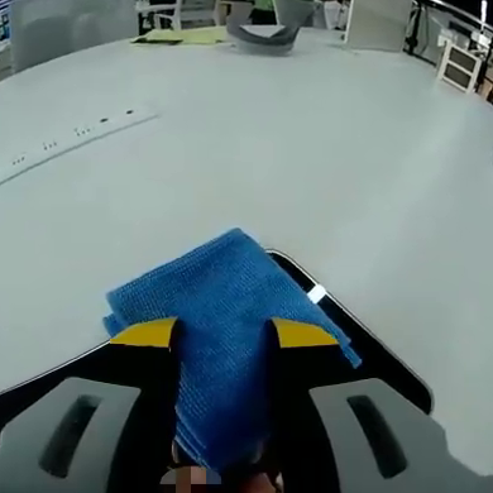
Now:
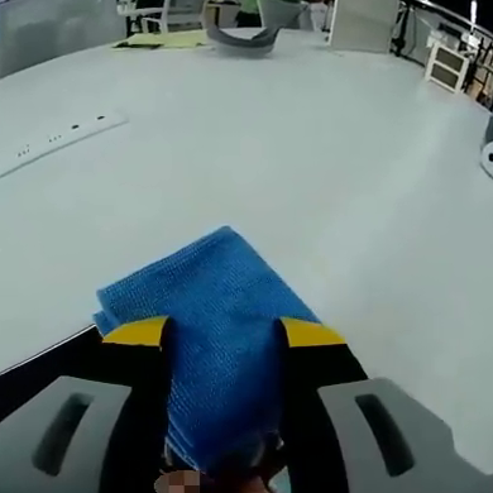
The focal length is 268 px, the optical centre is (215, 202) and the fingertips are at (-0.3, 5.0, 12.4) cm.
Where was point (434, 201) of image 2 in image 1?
[449, 200]
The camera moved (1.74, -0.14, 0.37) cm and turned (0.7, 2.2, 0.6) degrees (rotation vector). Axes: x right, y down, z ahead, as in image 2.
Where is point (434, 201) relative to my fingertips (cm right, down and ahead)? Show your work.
Same point in image 1: (449, 200)
Lens distortion: too large to triangulate
Depth by eye ≈ 21.8 cm
Right of the camera ≈ 23.5 cm
Down from the camera ≈ -0.1 cm
From the fingertips = (right, down, depth) - fingertips = (23.5, -0.1, 21.8) - (-0.3, 5.0, 12.4) = (23.8, -5.1, 9.4) cm
Is that point where the fingertips would close? no
